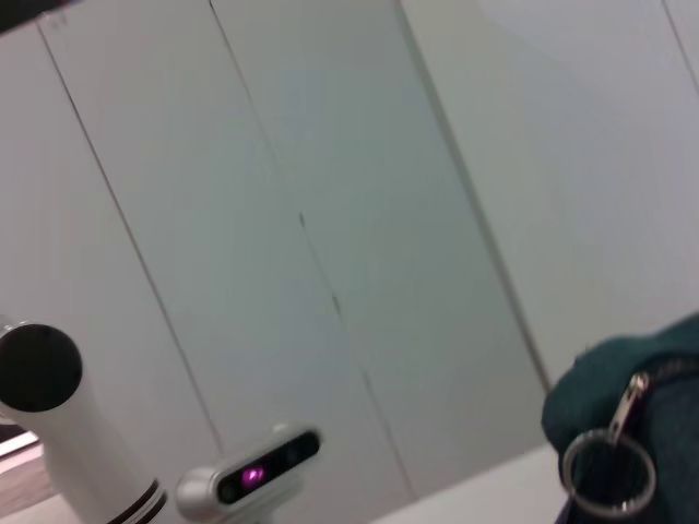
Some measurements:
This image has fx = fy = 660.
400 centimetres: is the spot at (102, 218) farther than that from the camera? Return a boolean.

false

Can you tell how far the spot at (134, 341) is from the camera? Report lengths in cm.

155.9 centimetres

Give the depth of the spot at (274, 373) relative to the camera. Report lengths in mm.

1565 millimetres

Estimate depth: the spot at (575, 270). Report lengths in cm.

114.4 centimetres

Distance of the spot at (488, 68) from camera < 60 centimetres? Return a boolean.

false

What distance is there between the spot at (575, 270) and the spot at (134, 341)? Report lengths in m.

1.003 metres

